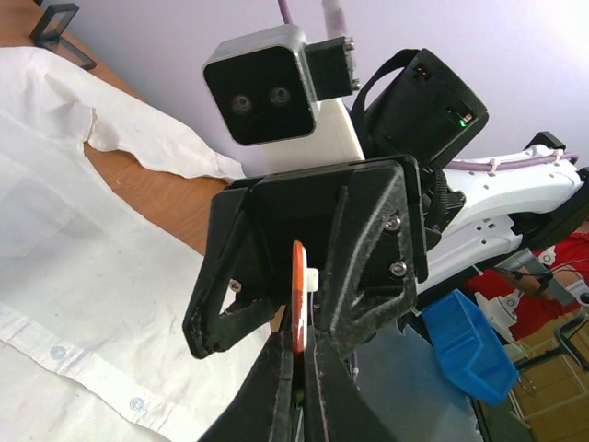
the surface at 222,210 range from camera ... 161 mm.
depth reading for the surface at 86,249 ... 401 mm.
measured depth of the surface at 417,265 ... 179 mm.
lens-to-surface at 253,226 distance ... 171 mm.
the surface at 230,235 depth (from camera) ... 146 mm.
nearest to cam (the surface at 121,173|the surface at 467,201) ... The surface at 467,201.
